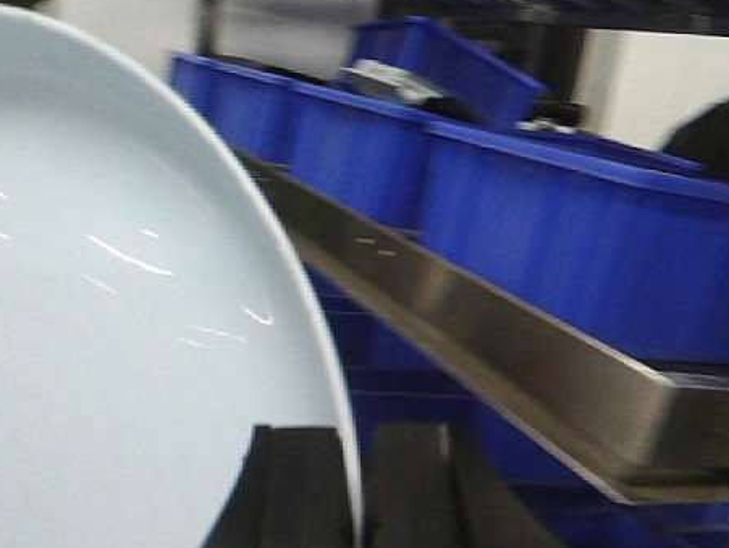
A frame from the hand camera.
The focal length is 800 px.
**Which object, the plate @ (47, 353) or point (721, 275), has more distance to the camera?**
point (721, 275)

**Which lies at a shorter distance from the camera: point (383, 210) or point (556, 299)?**
point (556, 299)

**What depth does the camera see point (530, 372) at, in millimetres?**
752 mm

**How far is point (674, 463) from me, looking through this camera, in millimetres?**
660 mm

